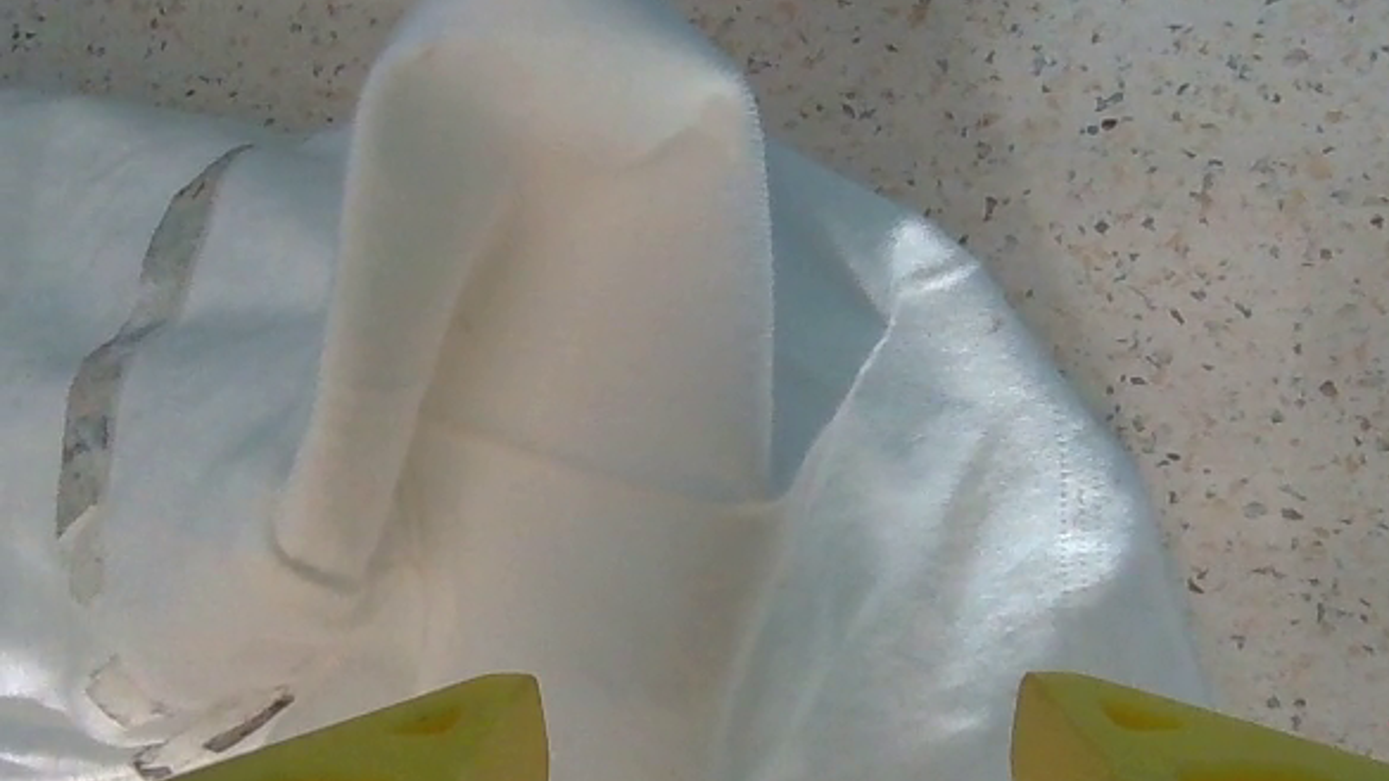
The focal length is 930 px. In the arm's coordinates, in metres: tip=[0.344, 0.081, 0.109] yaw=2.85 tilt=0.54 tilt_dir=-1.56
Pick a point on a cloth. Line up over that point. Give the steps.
Cloth: at (867, 518)
Spot straight below the gripper: (850, 583)
Gap right in the image ≈ 0.004 m
Gap up in the image ≈ 0.013 m
Image right, in the arm's axes = (cos(yaw), sin(yaw)) = (cos(2.85), sin(2.85)) = (-0.958, 0.287)
Image up, in the arm's axes = (-sin(yaw), cos(yaw)) = (-0.287, -0.958)
Move = gap right × image right + gap up × image up = 0.004 × (-0.958, 0.287) + 0.013 × (-0.287, -0.958) = (-0.008, -0.011) m
Goal = tip + move = (0.344, 0.081) + (-0.008, -0.011) = (0.336, 0.070) m
Distance to move = √((-0.008)² + (-0.011)²) = 0.014 m
Lined up before moving (within 0.02 m)? 0.014 < 0.02, so yes
